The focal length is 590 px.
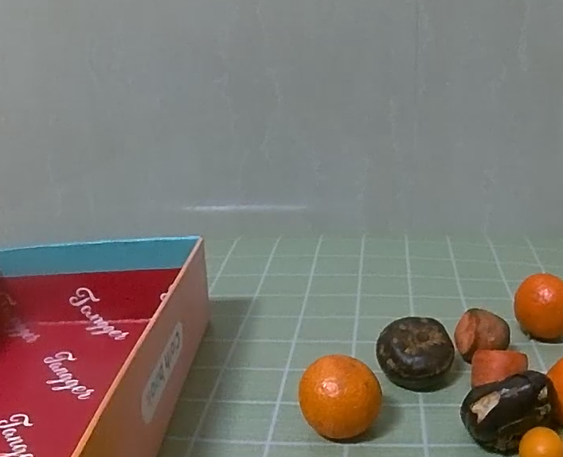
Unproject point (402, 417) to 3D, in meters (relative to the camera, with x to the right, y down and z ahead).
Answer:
(0.058, 0.091, 0.272)

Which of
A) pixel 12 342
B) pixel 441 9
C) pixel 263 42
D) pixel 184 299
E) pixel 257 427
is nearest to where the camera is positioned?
pixel 257 427

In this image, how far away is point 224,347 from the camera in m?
0.36

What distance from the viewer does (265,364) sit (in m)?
0.34

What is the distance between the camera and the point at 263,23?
0.54 metres

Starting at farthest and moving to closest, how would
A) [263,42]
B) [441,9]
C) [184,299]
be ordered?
1. [263,42]
2. [441,9]
3. [184,299]

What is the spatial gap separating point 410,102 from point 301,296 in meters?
0.23

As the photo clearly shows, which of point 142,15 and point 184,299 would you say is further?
point 142,15

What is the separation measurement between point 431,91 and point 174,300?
342 mm

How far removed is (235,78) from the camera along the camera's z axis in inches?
22.19

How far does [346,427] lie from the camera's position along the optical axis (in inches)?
9.82

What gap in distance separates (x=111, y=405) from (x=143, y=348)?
4.2 cm

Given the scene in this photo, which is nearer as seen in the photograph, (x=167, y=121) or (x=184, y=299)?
(x=184, y=299)

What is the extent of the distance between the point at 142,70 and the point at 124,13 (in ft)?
0.21

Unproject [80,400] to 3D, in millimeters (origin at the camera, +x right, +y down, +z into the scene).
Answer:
(-113, 88, 302)

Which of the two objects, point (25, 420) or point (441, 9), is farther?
point (441, 9)

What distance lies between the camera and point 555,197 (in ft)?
1.75

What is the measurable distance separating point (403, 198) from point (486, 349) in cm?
27.8

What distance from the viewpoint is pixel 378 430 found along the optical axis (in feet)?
0.87

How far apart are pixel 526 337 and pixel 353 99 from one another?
11.55 inches

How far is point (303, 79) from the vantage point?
1.809 ft

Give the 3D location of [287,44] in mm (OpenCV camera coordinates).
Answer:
(-1, -175, 545)

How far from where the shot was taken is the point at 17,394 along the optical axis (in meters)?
0.31
